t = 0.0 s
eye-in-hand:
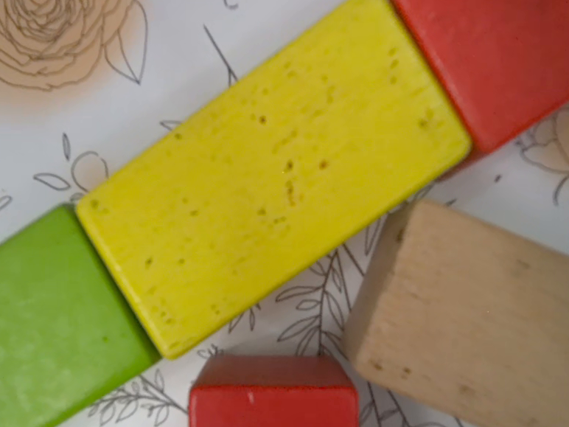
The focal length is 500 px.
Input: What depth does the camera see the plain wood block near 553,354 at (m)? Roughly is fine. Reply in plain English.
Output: As far as I can tell, the plain wood block near 553,354 is 0.08 m from the camera.
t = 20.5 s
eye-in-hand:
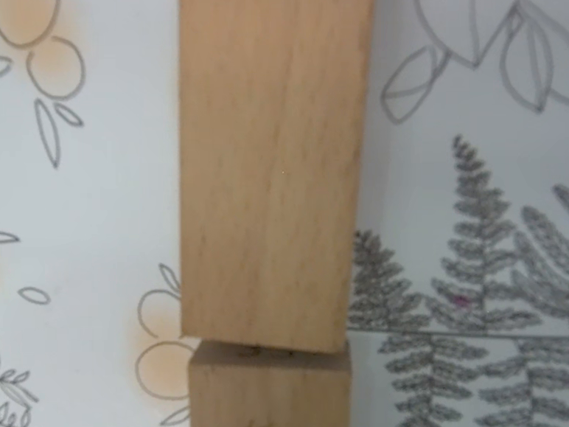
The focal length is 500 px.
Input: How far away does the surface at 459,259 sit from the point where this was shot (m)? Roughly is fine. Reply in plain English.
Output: The scene depth at the surface at 459,259 is 0.08 m.
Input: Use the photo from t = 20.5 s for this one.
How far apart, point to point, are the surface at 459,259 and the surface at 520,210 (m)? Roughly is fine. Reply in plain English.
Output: The surface at 459,259 and the surface at 520,210 are 0.01 m apart.
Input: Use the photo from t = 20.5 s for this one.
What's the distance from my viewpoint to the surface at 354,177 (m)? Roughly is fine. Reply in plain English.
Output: Along the camera's viewing axis, the surface at 354,177 is 0.07 m out.
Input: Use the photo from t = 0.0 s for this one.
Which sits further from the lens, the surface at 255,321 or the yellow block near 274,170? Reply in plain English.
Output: Between the yellow block near 274,170 and the surface at 255,321, the greater distance from the camera belongs to the surface at 255,321.
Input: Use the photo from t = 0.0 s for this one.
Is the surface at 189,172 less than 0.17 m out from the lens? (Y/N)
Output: Y
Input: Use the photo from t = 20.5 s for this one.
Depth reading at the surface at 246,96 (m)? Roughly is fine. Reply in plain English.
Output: The surface at 246,96 sits 0.07 m from the camera.
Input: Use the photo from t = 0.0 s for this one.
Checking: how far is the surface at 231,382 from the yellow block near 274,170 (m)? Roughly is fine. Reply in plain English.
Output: The real-world distance between the surface at 231,382 and the yellow block near 274,170 is approximately 0.03 m.
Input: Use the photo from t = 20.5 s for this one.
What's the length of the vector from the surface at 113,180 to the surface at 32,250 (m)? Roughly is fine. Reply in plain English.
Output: Taking depth into account, the surface at 113,180 and the surface at 32,250 are 0.02 m apart.
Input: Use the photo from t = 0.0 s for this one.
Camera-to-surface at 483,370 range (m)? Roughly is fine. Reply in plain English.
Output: Looking through the camera, the surface at 483,370 is about 0.08 m away.
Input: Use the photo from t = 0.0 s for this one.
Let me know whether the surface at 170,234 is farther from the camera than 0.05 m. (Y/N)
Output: Y
